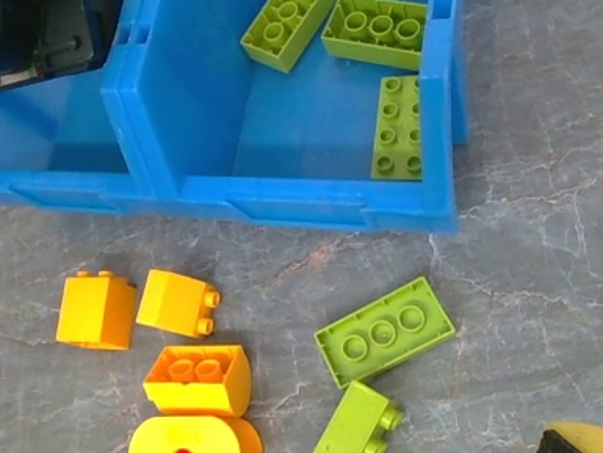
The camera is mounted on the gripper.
Is the blue tray at <198, 187> less than 0.2 m from the camera? (yes/no) no
Please give distance of the loose bricks at <387, 328> from the blue tray at <198, 187>. [m] Number only. 0.122
Can you see whether the loose bricks at <387, 328> or the spot at pixel <381, 13> is farther from the camera? spot at pixel <381, 13>
If I'm looking through this camera, how far away is the spot at pixel <429, 434> in m? Number only. 0.304
Distance between the spot at pixel <174, 138> and the spot at pixel <475, 298> please
[m] Number only. 0.174
Less than 0.1 m from the camera: is that where the spot at pixel <174, 138> is? (yes/no) no
